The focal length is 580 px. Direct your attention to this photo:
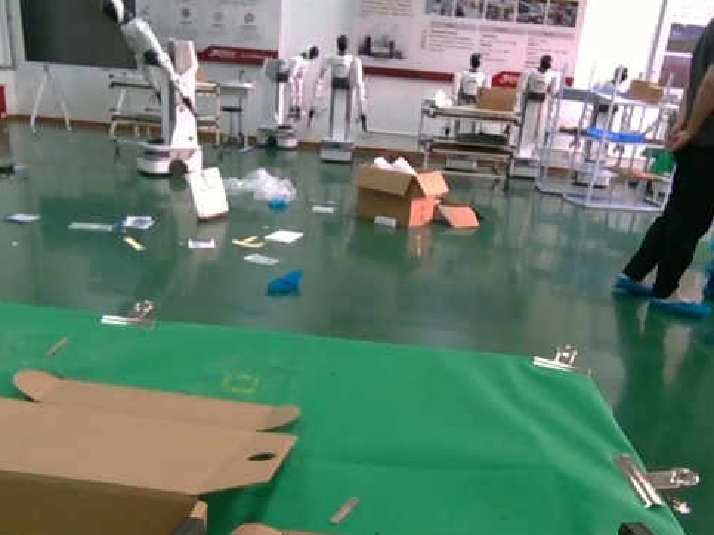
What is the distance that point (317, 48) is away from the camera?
20.849ft

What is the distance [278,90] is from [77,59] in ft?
7.446

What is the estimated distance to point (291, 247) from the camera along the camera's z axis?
373.2cm

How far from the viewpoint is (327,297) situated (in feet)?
9.898

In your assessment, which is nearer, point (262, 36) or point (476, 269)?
point (476, 269)

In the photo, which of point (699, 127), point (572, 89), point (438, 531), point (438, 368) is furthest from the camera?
point (572, 89)

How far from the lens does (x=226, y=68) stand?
21.308ft

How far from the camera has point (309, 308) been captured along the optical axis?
113.37 inches

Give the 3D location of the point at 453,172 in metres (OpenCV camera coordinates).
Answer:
(1.047, -1.034, 6.316)

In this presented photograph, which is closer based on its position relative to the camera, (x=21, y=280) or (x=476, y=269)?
(x=21, y=280)

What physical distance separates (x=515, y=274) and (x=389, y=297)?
966 millimetres

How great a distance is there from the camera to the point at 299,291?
3.051 metres

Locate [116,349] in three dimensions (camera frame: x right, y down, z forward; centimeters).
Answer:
(-30.0, 10.3, 72.7)

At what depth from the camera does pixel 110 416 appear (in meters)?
0.568

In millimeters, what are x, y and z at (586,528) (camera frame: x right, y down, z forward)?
(194, 221, 473)

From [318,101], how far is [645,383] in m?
5.117

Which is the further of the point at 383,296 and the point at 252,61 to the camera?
the point at 252,61

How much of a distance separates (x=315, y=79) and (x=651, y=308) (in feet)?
14.977

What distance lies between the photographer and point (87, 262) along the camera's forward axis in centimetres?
317.6

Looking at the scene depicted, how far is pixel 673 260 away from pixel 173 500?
3.207m

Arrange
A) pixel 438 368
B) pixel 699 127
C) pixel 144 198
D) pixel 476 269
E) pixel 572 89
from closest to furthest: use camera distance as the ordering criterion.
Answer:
pixel 438 368, pixel 699 127, pixel 476 269, pixel 144 198, pixel 572 89

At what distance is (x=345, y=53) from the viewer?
20.279 feet

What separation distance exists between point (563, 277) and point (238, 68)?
176.83 inches
